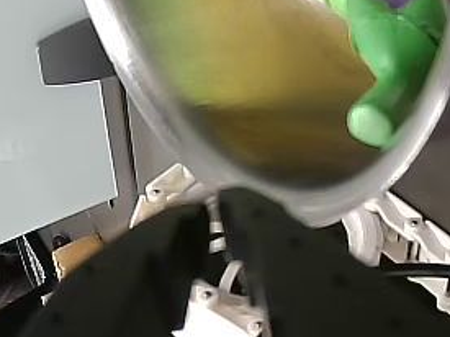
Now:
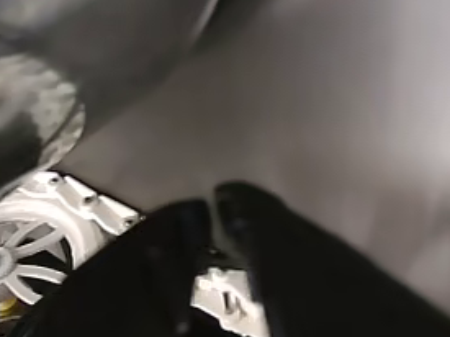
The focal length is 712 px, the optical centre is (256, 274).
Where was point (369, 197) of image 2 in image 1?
out of view
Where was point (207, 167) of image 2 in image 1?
out of view
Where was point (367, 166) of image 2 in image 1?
out of view
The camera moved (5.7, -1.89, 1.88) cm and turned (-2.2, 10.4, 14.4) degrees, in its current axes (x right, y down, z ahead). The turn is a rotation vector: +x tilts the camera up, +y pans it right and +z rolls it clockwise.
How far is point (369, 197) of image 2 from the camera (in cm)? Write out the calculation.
Same point in image 1: out of view, so can't triangulate
Depth ≈ 20.1 cm
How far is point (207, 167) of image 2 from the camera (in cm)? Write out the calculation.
Same point in image 1: out of view, so can't triangulate
Depth ≈ 24.3 cm
